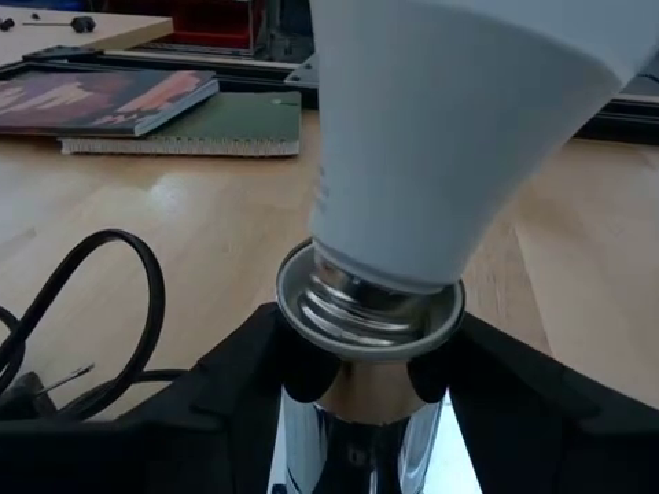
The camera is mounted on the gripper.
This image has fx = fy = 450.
> I want to know how far pixel (478, 442) is from the camera.
~8.6 cm
> Which has the larger distance to the camera, pixel (536, 338) or pixel (360, 139)?
pixel (536, 338)
> What is the distance between the camera and pixel (206, 288)?
~21.0 cm
> From the camera, how far is pixel (475, 446)?
~8.7 cm
> From this vantage point, how far off is pixel (619, 312)?
~20.7 cm
